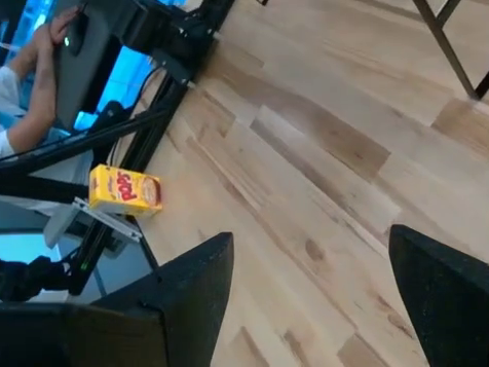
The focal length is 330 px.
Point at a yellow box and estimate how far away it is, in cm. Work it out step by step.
Location: (124, 190)
Opposite edges: (89, 186), (161, 198)
Span in pixels = √((161 − 89)² + (198 − 186)²) = 73 px
True span ≈ 13.0 cm
Distance from the camera = focal length × true span / span in pixels = 330 × 13.0 / 73 = 58.8 cm
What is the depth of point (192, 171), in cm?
62.1
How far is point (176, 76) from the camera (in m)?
0.676
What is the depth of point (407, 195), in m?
0.363
